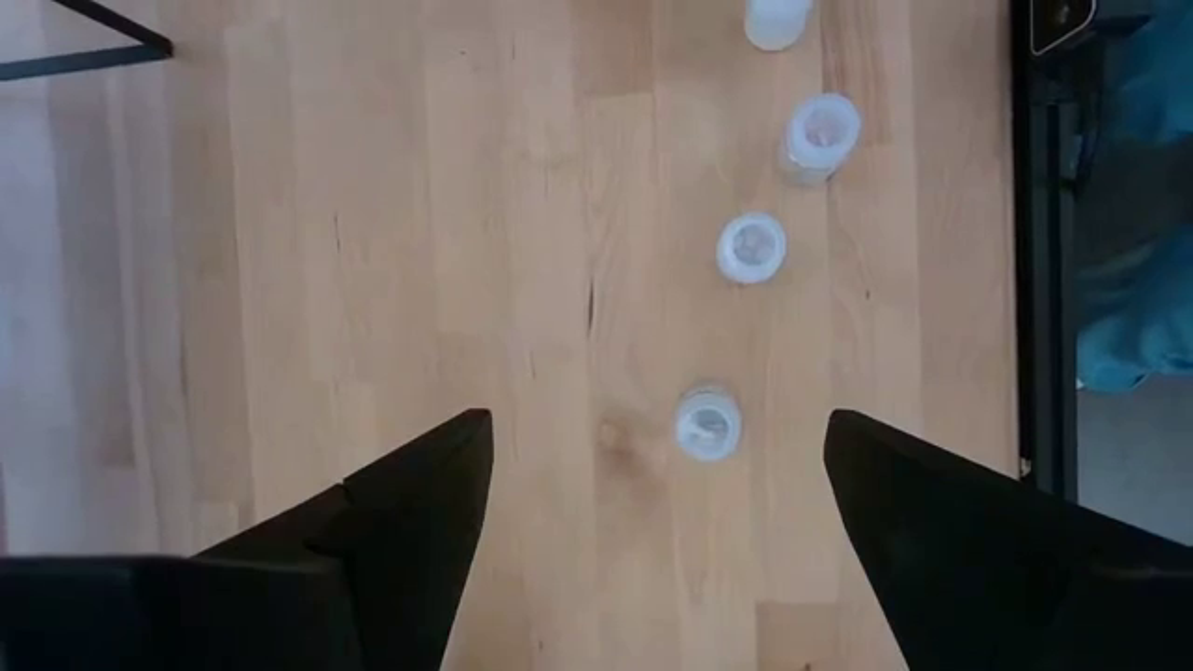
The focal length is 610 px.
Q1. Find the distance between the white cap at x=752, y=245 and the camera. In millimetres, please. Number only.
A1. 288

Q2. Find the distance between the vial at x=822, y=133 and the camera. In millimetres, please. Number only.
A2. 281

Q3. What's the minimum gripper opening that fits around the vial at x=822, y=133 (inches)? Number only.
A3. 1.2

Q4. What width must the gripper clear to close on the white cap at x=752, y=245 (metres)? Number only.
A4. 0.031

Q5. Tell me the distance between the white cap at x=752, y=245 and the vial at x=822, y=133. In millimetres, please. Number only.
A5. 61

